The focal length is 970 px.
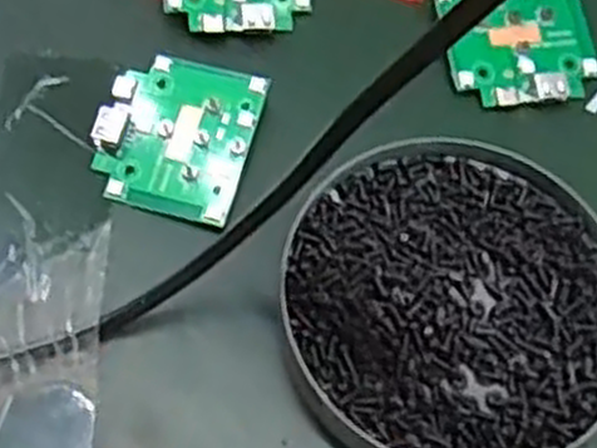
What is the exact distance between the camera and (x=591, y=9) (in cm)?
39.7

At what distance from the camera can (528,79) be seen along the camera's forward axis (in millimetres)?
375

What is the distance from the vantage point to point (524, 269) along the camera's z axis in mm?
328

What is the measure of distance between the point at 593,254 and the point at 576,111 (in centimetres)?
7.2

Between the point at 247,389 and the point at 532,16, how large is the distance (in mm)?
187

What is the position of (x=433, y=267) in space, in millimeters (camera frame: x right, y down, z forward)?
(44, 14, 325)

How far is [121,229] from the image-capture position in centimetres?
33.8

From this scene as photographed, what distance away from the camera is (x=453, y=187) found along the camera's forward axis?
341 mm

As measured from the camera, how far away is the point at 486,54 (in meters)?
0.378

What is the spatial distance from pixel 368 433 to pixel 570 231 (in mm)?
101

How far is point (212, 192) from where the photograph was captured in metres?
0.342

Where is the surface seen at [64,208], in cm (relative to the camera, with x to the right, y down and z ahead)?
(-8.2, -0.5, 33.8)

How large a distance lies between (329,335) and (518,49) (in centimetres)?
14.7

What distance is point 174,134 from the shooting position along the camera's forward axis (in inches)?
13.73

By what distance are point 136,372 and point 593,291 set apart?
152 mm

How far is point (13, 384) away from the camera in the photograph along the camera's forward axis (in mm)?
308

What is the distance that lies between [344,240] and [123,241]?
0.251ft

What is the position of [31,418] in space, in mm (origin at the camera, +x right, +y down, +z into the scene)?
(-83, 60, 306)
